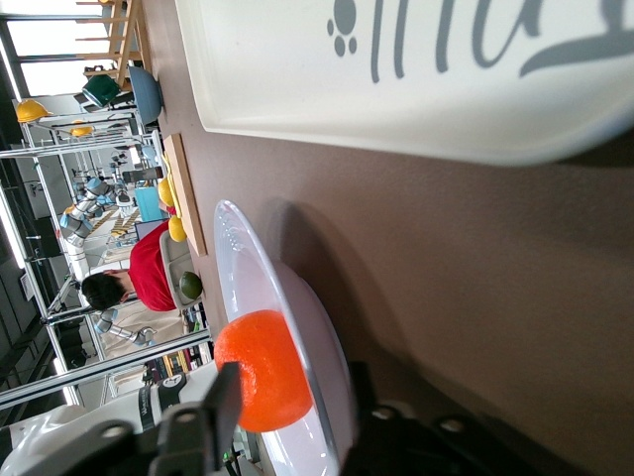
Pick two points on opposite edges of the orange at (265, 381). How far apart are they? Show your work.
Physical size ≈ 6.4 cm
Opposite edges: (241, 317), (282, 426)
Size in pixels = √((282 - 241)² + (426 - 317)²) = 116 px
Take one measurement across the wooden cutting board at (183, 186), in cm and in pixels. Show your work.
Physical size ≈ 23.2 cm
Opposite edges: (171, 135), (199, 255)
Size in pixels = √((199 - 171)² + (255 - 135)²) = 123 px
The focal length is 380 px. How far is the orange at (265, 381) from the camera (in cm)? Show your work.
Depth = focal length × physical size / size in pixels = 380 × 6.4 / 116 = 21.0 cm
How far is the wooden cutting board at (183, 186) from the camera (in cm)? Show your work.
Depth = focal length × physical size / size in pixels = 380 × 23.2 / 123 = 71.7 cm
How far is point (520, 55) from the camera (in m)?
0.072
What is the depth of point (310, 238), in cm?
20.7
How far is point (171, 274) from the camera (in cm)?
185.8
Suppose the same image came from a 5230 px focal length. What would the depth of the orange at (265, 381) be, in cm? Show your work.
Depth = focal length × physical size / size in pixels = 5230 × 6.4 / 116 = 288.6 cm
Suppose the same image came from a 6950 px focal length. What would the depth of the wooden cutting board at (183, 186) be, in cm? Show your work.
Depth = focal length × physical size / size in pixels = 6950 × 23.2 / 123 = 1310.9 cm
